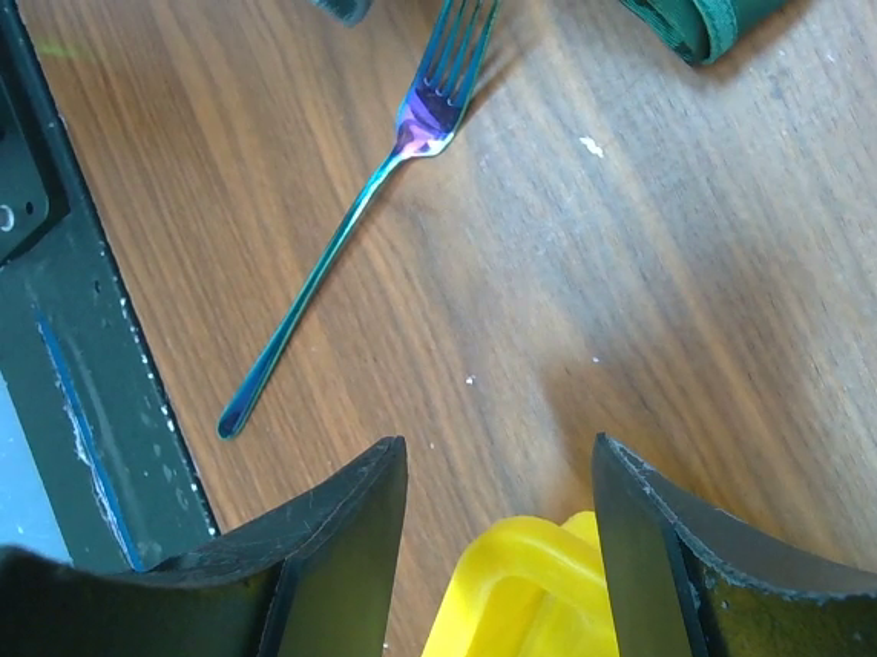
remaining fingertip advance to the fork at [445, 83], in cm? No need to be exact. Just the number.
12

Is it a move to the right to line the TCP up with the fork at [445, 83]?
no

